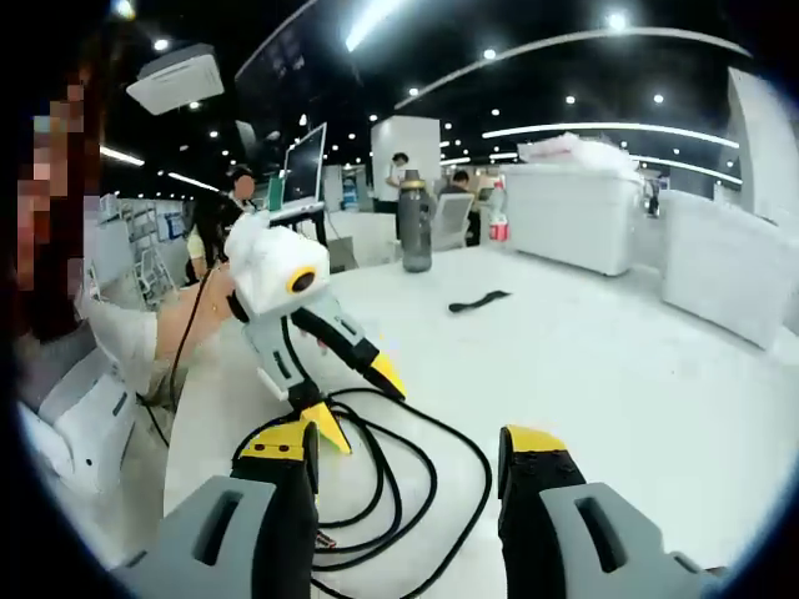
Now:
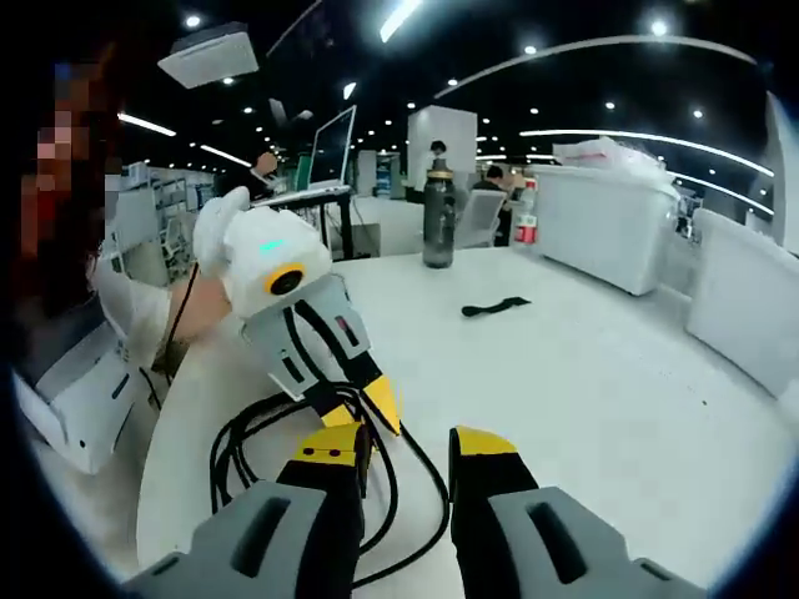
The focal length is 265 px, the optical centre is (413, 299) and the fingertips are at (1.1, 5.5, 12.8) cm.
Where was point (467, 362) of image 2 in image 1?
[462, 354]
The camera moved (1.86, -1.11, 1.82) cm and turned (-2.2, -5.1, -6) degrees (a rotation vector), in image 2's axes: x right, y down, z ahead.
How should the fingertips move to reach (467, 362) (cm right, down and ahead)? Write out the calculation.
Same point in image 1: (462, 354)
Lens distortion: too large to triangulate
Estimated depth ≈ 28.9 cm
Right of the camera ≈ 6.1 cm
Down from the camera ≈ 7.1 cm
Offset = (right, down, depth) - fingertips = (6.1, 7.1, 28.9) - (1.1, 5.5, 12.8) = (5.0, 1.6, 16.1) cm
If I closed now, would that point be between the fingertips? no
